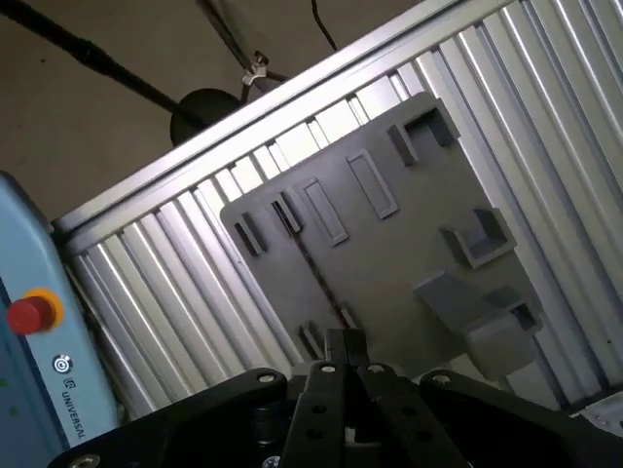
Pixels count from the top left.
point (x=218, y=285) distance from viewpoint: 34.9 centimetres
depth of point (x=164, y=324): 35.5 centimetres
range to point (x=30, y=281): 31.2 centimetres
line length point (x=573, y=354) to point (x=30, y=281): 47.2 centimetres
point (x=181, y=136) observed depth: 108.8 centimetres
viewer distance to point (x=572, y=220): 32.8 centimetres
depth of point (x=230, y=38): 61.4 centimetres
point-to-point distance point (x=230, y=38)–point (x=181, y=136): 53.2 centimetres
